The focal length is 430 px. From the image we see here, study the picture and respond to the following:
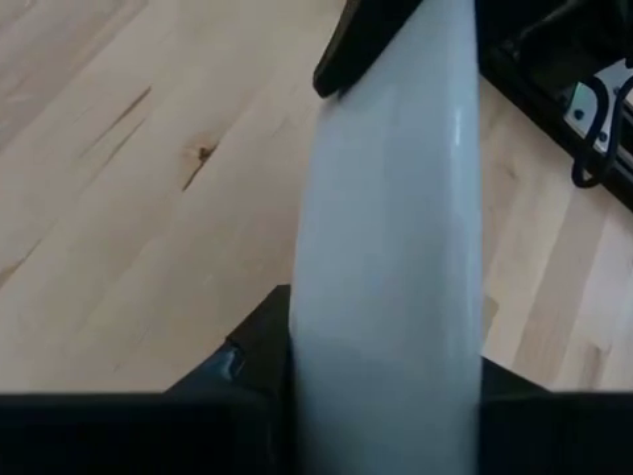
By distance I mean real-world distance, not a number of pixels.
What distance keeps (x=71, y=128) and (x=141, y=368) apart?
139 millimetres

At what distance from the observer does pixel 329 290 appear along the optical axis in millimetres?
70

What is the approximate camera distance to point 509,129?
1.222ft

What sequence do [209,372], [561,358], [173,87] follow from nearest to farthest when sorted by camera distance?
[209,372] → [173,87] → [561,358]

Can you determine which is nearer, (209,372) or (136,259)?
(209,372)

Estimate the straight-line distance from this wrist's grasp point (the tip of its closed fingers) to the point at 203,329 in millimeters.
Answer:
150

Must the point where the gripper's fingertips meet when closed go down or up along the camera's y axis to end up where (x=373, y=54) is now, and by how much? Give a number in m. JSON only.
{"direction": "up", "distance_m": 0.052}

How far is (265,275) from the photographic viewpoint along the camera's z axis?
261 millimetres

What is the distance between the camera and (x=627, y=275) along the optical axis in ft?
1.321

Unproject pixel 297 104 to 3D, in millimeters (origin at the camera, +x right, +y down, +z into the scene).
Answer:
(-14, -90, 291)

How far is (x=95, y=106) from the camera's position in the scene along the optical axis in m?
0.235

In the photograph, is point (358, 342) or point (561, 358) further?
point (561, 358)

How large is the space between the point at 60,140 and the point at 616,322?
1.466 ft

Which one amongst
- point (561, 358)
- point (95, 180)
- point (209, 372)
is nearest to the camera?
point (209, 372)

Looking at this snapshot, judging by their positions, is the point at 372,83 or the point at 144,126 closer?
the point at 372,83

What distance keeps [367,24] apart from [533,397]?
64 millimetres

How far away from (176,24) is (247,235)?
14.2cm

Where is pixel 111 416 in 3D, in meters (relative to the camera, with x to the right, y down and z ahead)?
(-0.016, 0.014, 0.032)

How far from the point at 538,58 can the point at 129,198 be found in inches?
12.79

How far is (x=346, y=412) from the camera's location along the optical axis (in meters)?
0.061

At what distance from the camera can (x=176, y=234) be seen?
242mm

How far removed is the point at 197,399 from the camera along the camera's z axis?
0.035 m

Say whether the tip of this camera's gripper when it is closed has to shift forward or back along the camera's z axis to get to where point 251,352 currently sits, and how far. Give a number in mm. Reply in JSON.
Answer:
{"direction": "back", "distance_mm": 41}

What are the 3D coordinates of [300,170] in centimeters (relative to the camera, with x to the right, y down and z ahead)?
(-1.2, -4.4, 28.3)

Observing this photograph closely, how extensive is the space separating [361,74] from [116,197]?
0.193m

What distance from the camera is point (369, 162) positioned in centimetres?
7.0

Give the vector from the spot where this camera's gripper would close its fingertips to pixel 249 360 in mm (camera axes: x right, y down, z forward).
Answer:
(-11, 1, -44)
